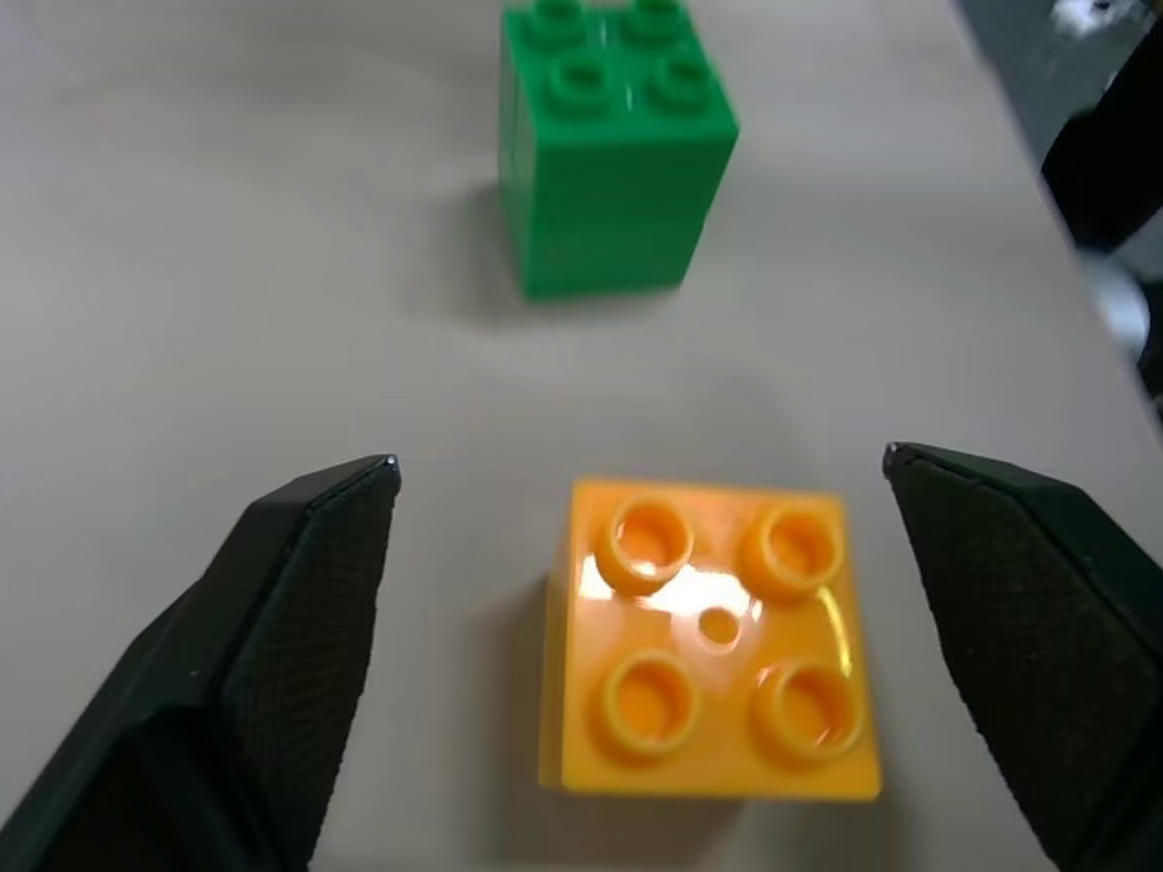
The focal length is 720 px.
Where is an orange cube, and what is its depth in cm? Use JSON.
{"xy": [704, 663], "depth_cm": 7.6}
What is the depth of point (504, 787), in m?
0.090
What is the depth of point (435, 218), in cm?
13.3
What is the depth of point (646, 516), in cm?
8.3
